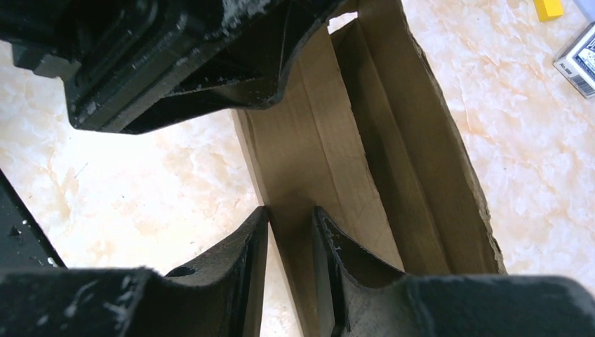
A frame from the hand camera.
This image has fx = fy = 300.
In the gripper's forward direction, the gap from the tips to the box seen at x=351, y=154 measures 2.7 cm.
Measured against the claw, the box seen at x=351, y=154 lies right.
